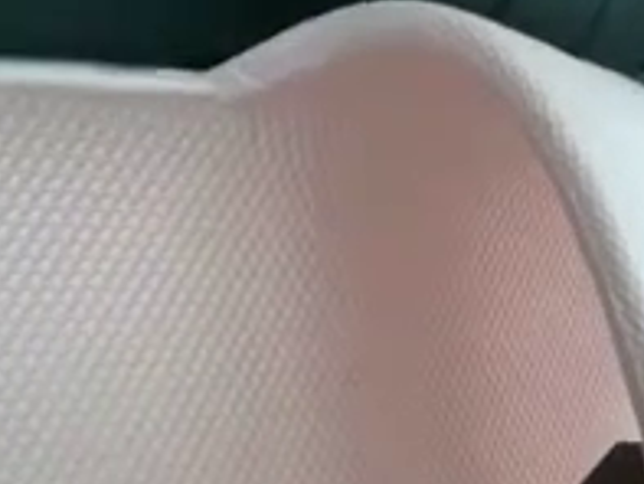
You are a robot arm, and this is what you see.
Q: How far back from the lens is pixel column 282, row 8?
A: Depth: 13.3 centimetres.
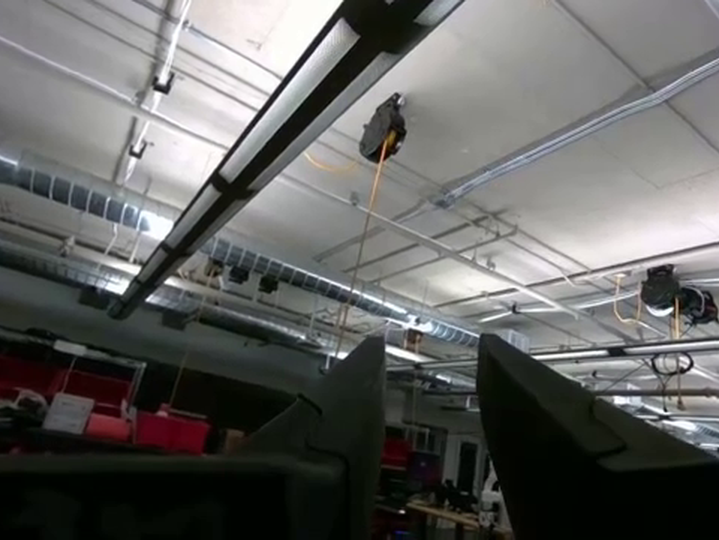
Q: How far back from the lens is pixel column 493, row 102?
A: Depth: 251.6 centimetres.
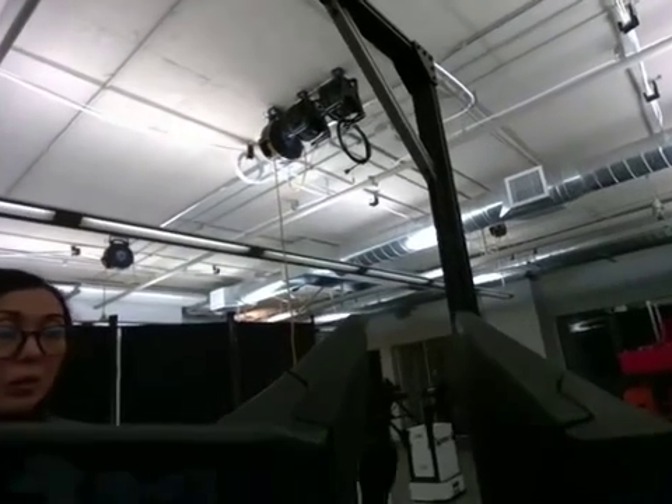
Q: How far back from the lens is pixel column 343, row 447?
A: Depth: 6.8 centimetres.
